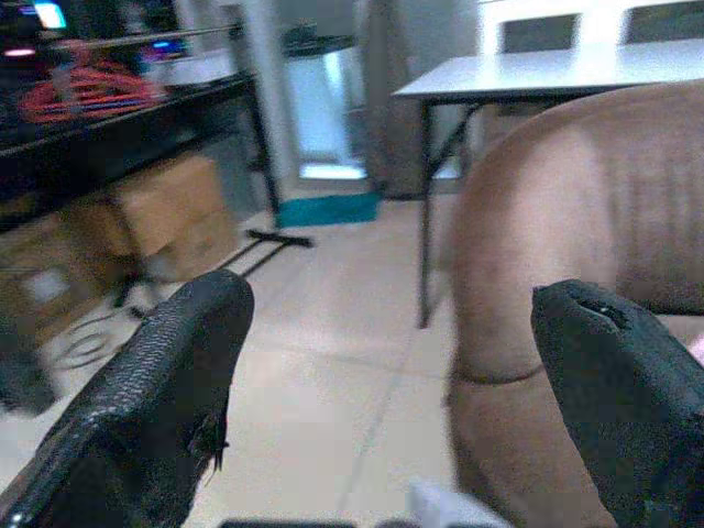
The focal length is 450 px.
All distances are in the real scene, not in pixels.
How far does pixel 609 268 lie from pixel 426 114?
1.750 feet

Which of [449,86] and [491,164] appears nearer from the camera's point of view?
[491,164]

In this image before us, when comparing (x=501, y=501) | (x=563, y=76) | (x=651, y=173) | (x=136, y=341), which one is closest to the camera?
(x=136, y=341)

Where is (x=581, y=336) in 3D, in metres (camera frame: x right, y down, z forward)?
(0.040, 0.013, 0.081)

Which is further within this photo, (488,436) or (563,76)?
(563,76)

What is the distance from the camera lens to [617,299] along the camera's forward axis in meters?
0.08

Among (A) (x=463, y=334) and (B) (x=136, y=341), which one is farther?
(A) (x=463, y=334)

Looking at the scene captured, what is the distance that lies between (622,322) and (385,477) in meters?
0.98

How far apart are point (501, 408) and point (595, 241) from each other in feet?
1.03

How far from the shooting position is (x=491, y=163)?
2.326ft

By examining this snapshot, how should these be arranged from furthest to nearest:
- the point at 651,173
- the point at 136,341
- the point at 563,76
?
the point at 563,76 > the point at 651,173 > the point at 136,341

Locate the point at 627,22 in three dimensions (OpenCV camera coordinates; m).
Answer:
(0.759, -0.682, 1.282)

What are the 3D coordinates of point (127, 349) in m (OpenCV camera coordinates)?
(-0.035, 0.013, 0.068)

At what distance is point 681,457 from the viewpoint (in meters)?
0.06

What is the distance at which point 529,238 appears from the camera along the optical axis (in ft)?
2.12

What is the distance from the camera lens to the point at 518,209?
2.124ft

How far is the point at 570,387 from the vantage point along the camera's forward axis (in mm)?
82

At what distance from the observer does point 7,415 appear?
1.21 m

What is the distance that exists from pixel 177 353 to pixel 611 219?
79.9cm

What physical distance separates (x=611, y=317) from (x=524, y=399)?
24.79 inches

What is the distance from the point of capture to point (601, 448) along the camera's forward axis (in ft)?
0.24

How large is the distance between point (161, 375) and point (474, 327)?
0.60 m

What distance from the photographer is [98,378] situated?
0.06 meters
